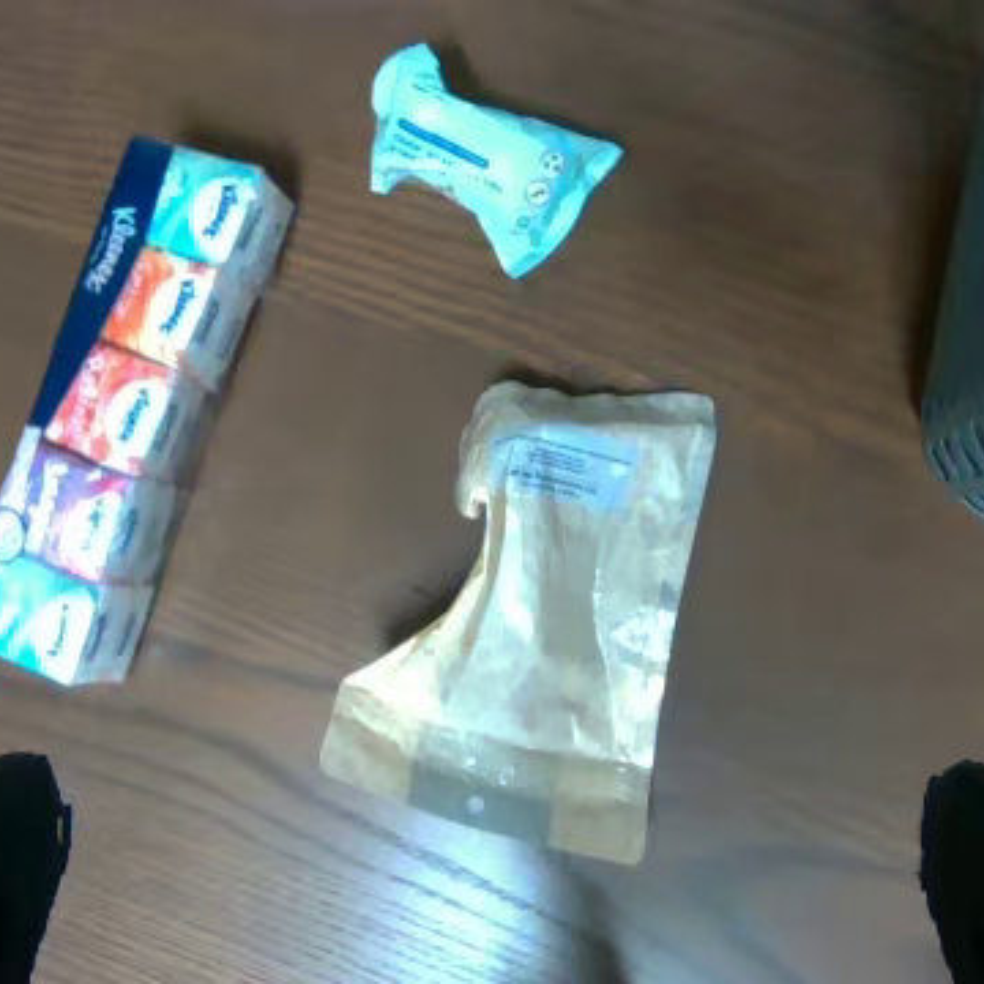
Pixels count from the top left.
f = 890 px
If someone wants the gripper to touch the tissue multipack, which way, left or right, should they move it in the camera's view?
Left.
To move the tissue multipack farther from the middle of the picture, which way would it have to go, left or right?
Left.
